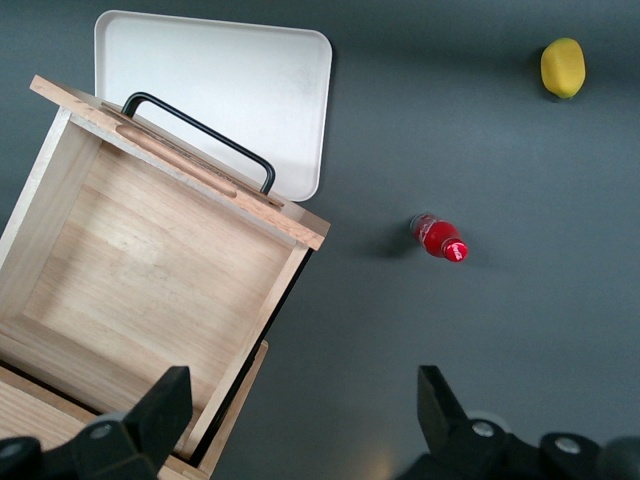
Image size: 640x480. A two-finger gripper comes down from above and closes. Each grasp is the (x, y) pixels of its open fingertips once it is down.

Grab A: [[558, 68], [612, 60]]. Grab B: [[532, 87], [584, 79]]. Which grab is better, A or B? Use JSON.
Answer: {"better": "B", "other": "finger_hits_object"}

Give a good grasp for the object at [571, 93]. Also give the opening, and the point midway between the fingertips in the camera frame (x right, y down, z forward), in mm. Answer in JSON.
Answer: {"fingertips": [[528, 88], [589, 72]], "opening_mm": 86, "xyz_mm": [347, -238, 566]}

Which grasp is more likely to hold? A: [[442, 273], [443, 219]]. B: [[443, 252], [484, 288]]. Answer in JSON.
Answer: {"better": "A", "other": "finger_hits_object"}

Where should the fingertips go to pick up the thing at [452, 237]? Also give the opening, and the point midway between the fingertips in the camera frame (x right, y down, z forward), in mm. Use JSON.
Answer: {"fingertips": [[451, 221], [461, 269]], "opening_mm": 65, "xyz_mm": [168, 6, 490]}

